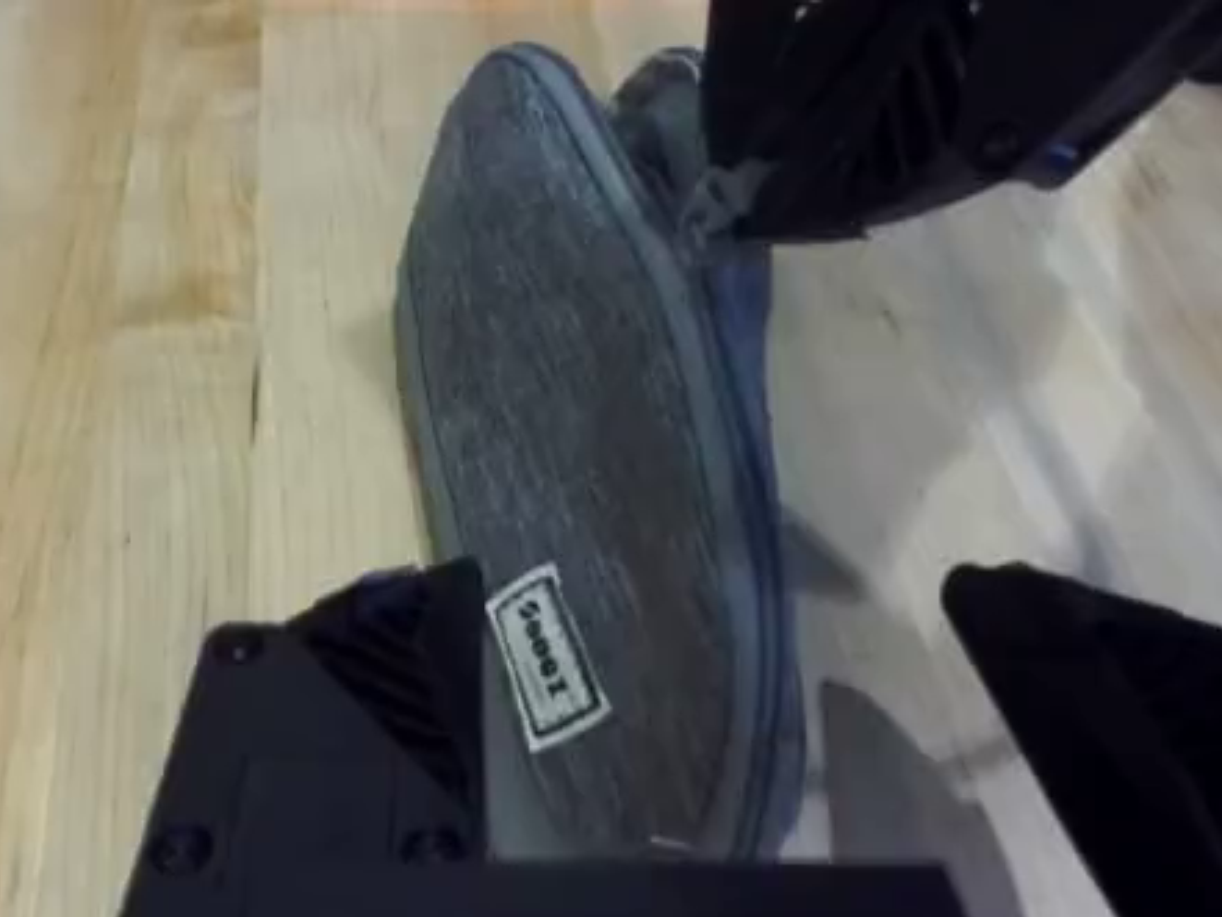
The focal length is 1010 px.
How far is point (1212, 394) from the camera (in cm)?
32.7
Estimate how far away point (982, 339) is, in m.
0.336
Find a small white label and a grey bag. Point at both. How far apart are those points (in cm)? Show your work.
Small white label: at (561, 702), depth ≈ 21.4 cm
Grey bag: at (580, 336), depth ≈ 22.3 cm
Offset across the image ≈ 7.9 cm
Depth offset = 22.3 − 21.4 = 0.9 cm
Distance = √(offset across the image² + depth offset²) = √(7.9² + 0.9²) = 8.0 cm
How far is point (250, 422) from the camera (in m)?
0.304
